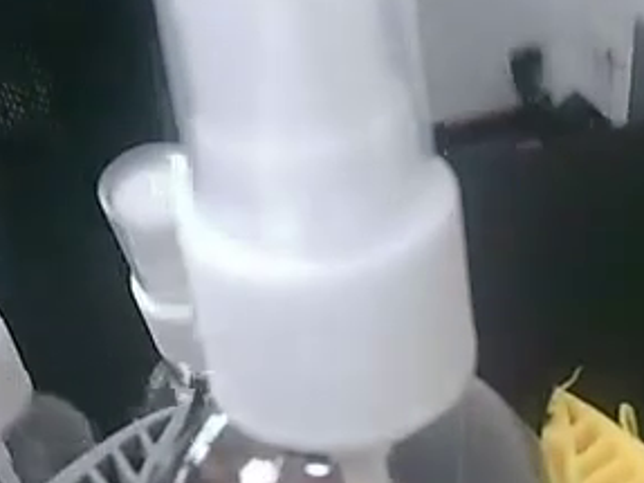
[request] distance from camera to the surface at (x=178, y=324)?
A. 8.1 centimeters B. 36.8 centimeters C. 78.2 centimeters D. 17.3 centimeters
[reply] D
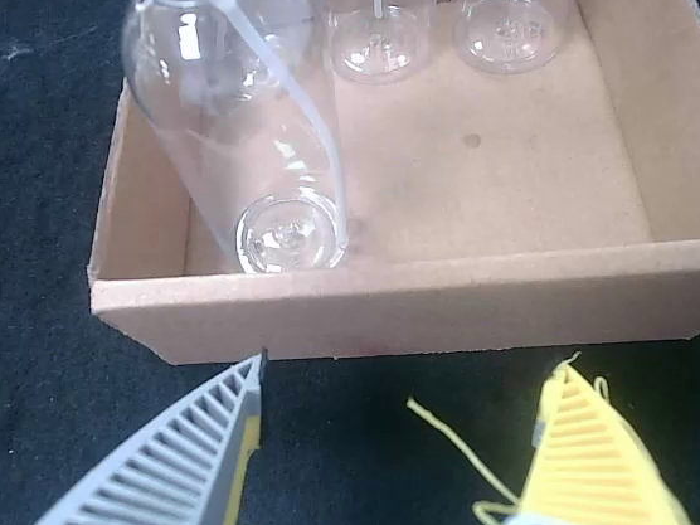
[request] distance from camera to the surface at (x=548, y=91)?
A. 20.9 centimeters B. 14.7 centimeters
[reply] A
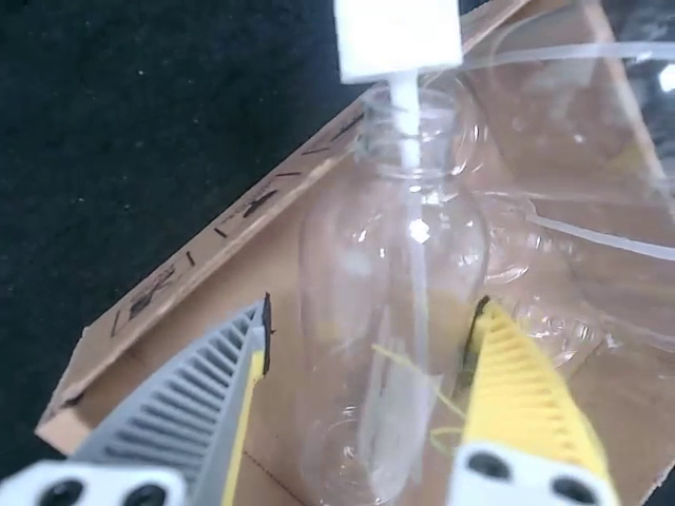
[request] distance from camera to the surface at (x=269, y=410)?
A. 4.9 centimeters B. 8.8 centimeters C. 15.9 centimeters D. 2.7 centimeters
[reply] C
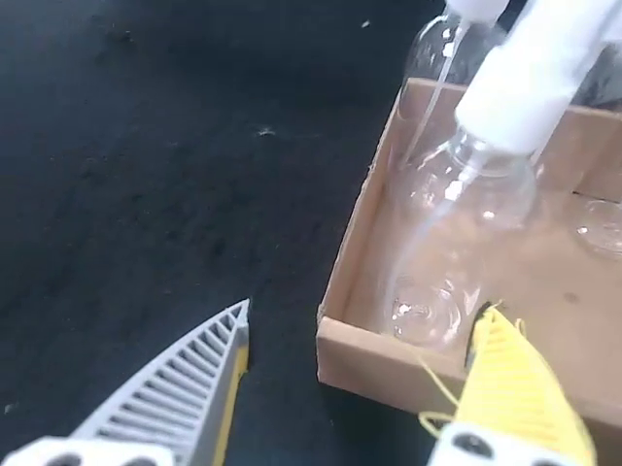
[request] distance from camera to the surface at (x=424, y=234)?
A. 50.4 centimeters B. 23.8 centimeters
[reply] B
